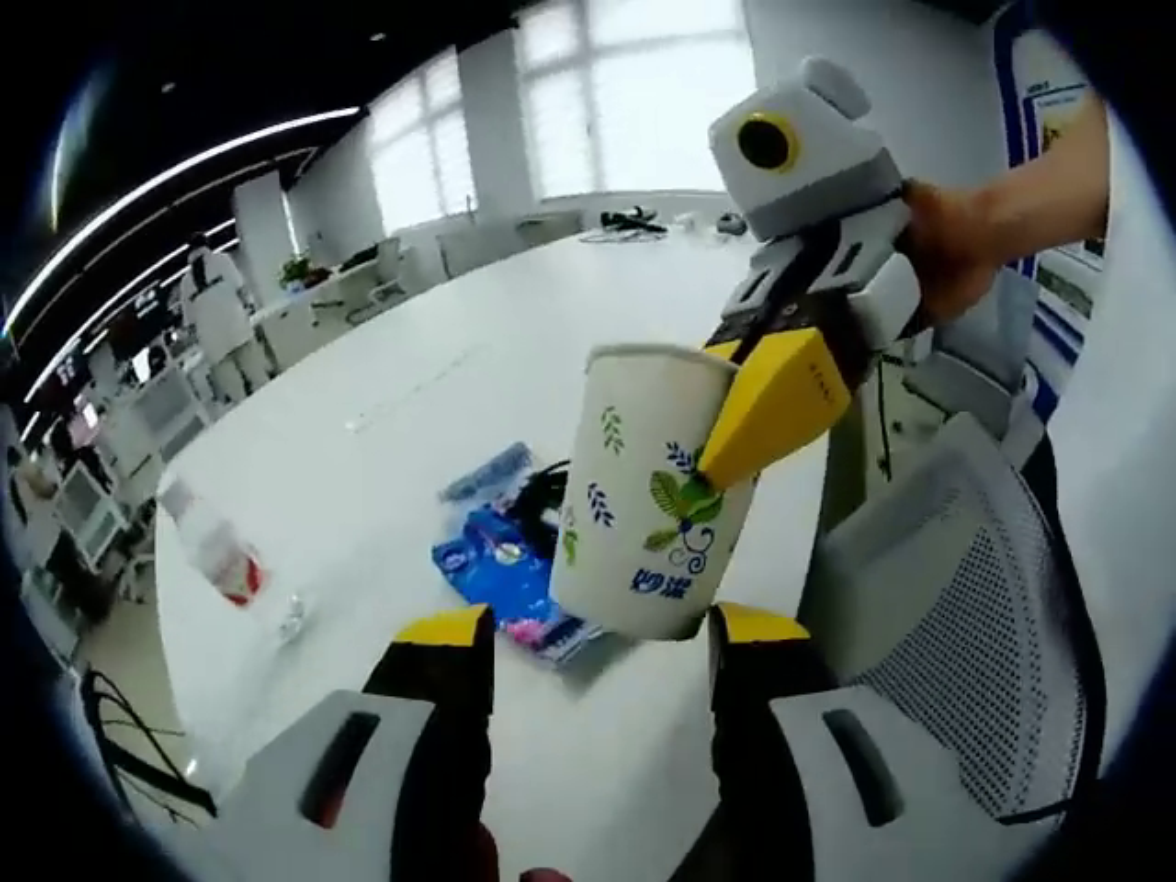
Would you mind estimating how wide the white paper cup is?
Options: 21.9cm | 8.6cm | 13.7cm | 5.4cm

5.4cm

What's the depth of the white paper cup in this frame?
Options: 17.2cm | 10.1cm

10.1cm

